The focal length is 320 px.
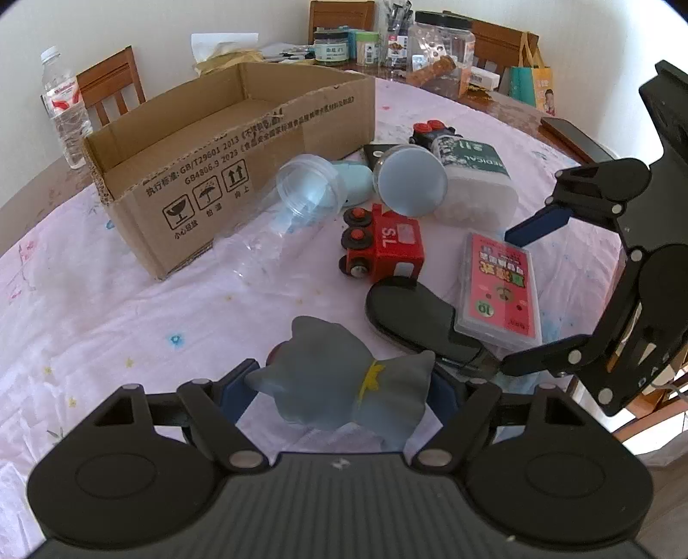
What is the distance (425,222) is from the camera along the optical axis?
234 mm

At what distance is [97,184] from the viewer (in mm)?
160

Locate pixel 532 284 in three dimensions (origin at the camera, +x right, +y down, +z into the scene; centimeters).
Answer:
(12.5, -0.3, 18.2)

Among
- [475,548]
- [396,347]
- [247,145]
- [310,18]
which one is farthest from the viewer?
[310,18]

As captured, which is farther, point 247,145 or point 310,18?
point 310,18

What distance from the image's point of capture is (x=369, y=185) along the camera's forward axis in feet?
0.80

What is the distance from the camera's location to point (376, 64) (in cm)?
53.8

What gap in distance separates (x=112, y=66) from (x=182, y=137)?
3.132ft

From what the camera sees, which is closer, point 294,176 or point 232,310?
point 232,310

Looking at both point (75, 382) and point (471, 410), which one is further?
point (75, 382)

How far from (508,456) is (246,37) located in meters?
0.64

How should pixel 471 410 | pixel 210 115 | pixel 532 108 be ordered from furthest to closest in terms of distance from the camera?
pixel 532 108
pixel 210 115
pixel 471 410

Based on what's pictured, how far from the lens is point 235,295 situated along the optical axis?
0.655ft

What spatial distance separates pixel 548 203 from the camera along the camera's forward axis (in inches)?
7.29

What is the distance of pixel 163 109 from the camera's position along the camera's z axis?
320mm

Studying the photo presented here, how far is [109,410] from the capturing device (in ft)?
0.23

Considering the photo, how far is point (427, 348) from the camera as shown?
161 mm

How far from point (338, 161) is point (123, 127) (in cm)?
28.4

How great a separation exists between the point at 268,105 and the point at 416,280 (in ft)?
1.08

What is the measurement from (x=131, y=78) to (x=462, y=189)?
126.0 centimetres

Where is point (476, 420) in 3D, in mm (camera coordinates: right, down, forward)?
(35, 34, 72)

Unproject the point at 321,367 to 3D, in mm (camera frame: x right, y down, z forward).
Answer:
(-7, 31, 122)

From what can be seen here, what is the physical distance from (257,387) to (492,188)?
0.20m
